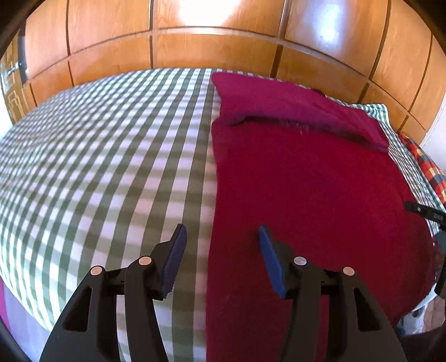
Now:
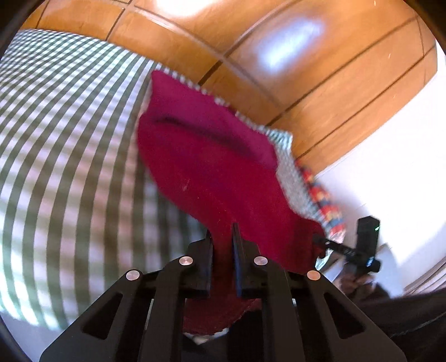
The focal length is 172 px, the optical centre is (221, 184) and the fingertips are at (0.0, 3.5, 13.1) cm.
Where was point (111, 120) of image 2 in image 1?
[176, 140]
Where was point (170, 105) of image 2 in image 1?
[246, 102]
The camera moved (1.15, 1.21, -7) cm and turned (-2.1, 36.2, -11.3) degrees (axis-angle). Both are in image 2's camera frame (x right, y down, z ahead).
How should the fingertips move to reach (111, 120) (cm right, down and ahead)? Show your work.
Same point in image 1: (176, 140)
Lens distortion: too large to triangulate
Depth by eye: about 20.3 cm
Right of the camera: about -16.3 cm
Down from the camera: about -9.5 cm
Offset = (right, down, depth) - fingertips = (-16.3, -9.5, 20.3) - (0.0, 3.5, 13.1) = (-16.3, -13.0, 7.2) cm
Is that point where the fingertips would close? no
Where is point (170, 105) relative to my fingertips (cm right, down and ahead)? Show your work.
Same point in image 1: (246, 102)
Lens distortion: too large to triangulate
Depth by eye: about 27.8 cm
Right of the camera: about -9.2 cm
Down from the camera: about -14.4 cm
Offset = (right, down, depth) - fingertips = (-9.2, -14.4, 27.8) - (0.0, 3.5, 13.1) = (-9.2, -17.9, 14.7) cm
Is that point where the fingertips would close? no
